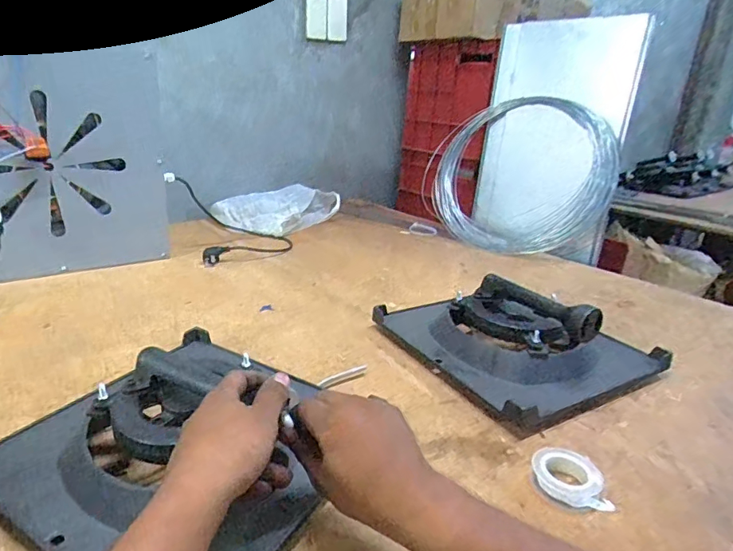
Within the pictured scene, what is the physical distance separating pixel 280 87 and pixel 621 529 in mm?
1303

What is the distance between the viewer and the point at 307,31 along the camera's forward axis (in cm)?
137.1

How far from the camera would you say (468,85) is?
4.701 feet

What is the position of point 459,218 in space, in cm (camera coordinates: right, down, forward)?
(24.7, -15.6, 130.7)

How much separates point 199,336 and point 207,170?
0.83m

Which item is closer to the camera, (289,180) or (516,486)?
(516,486)

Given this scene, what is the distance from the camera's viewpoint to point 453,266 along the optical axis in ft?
3.54

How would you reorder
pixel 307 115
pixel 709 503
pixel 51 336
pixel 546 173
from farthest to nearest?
1. pixel 307 115
2. pixel 546 173
3. pixel 51 336
4. pixel 709 503

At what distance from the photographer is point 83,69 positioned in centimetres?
79.3

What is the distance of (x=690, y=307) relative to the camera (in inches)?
37.15

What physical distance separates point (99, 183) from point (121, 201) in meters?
0.05

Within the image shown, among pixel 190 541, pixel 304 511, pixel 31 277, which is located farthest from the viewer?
pixel 31 277

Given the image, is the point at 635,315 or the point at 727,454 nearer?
the point at 727,454

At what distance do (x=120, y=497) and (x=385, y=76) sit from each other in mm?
1483

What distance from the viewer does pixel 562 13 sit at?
1452 mm

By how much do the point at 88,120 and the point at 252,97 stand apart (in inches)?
22.56

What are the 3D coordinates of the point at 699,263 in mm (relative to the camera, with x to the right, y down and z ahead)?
(1270, -49, 1931)

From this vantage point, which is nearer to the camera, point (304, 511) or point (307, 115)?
point (304, 511)

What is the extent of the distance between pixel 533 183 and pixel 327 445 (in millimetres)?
1097

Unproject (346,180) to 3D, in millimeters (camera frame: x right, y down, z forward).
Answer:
(-71, -331, 1650)

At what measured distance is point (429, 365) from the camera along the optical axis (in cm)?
66.6

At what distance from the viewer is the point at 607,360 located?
2.278ft

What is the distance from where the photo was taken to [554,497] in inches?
18.46
